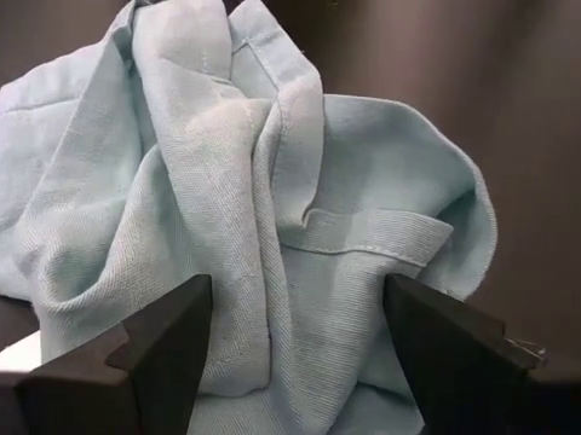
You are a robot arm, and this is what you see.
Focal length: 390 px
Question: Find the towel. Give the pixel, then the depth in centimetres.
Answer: [236, 206], 11.3cm

